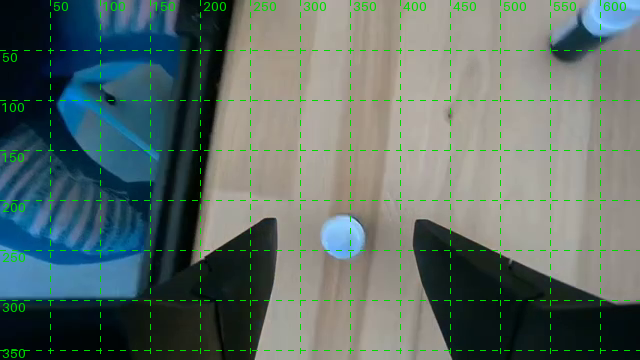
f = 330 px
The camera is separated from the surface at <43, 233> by 20.0 inches.
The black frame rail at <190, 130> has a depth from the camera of 7.0 inches.
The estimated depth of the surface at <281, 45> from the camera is 7.1 inches.
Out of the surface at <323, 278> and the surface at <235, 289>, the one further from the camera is the surface at <323, 278>.
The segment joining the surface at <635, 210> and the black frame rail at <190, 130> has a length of 8.7 inches.
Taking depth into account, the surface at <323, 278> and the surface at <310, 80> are 4.1 inches apart.
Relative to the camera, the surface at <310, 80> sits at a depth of 6.9 inches.
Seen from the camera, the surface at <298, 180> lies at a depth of 6.8 inches.
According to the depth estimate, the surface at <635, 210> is 5.8 inches from the camera.
